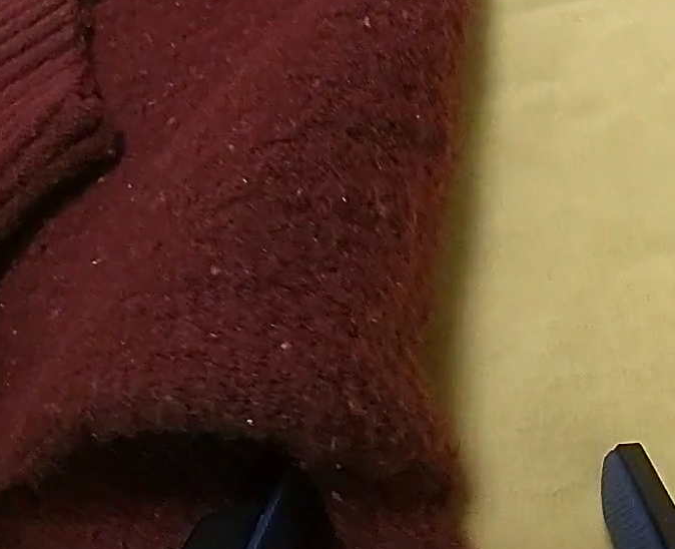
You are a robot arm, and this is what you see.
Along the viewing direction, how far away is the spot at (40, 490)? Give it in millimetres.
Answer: 130 millimetres
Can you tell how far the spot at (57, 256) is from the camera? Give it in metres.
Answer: 0.141 metres
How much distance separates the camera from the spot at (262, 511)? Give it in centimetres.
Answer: 9.2 centimetres
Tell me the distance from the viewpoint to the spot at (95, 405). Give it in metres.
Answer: 0.107 metres
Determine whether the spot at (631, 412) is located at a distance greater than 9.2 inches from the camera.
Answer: no
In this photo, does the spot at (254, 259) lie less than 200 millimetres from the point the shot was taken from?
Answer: yes
